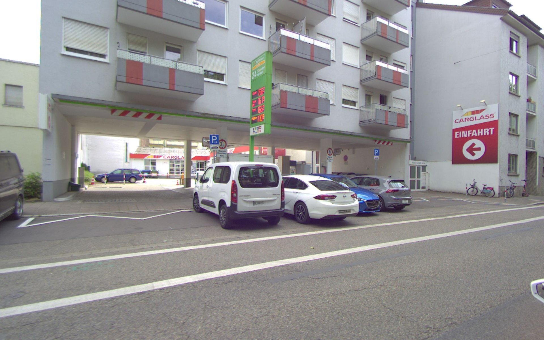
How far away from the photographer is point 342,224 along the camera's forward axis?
8.21 m

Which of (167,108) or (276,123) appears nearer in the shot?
(167,108)

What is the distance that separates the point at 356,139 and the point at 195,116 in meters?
13.1

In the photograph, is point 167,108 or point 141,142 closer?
point 167,108

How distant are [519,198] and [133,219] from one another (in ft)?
71.3

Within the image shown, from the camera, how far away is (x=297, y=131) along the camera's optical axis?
59.2 ft

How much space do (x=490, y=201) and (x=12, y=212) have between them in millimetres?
21416

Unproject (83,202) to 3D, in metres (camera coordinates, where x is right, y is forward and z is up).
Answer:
(-7.08, 10.36, -1.08)

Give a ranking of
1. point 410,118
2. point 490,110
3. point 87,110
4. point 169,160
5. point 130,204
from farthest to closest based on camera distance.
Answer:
point 169,160
point 410,118
point 490,110
point 87,110
point 130,204

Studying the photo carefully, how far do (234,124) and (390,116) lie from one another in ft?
35.8

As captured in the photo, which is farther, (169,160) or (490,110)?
(169,160)

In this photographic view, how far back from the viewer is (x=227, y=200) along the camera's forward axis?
7524 mm

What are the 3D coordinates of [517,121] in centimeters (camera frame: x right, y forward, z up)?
(1873, 2143, 374)

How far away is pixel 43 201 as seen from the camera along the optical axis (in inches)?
398

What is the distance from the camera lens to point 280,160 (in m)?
17.7

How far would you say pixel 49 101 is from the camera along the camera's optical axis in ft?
35.6

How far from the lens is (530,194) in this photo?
20.0 meters

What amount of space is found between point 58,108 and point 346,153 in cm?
2275

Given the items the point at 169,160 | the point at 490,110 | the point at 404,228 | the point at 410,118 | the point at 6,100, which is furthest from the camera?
the point at 169,160

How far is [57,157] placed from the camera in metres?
12.4

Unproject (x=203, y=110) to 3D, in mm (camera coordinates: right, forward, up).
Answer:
(-3399, 13348, 2809)

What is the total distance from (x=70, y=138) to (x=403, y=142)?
2296 cm

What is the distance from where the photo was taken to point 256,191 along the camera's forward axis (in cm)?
772
